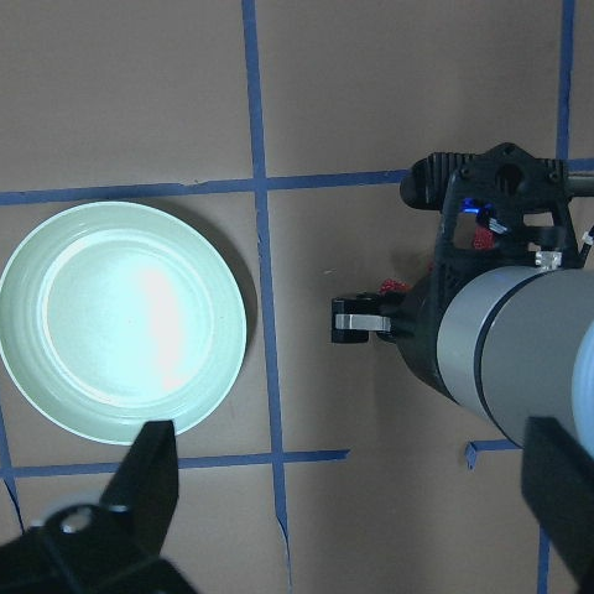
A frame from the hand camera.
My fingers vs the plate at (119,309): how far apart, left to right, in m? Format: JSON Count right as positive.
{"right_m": -0.172}

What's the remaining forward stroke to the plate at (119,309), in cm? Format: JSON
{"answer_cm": 31.1}

